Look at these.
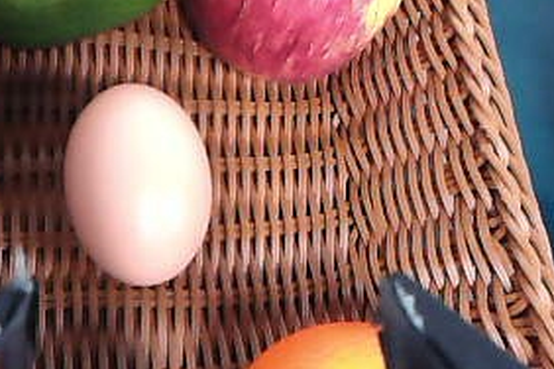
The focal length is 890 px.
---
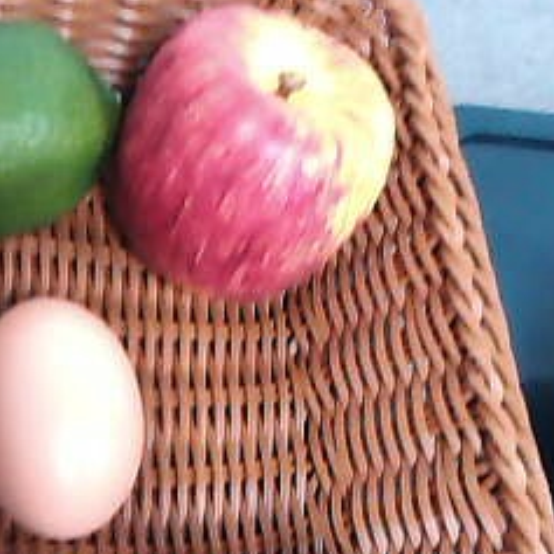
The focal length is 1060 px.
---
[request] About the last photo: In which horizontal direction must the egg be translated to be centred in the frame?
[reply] right
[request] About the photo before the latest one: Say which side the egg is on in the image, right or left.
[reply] left
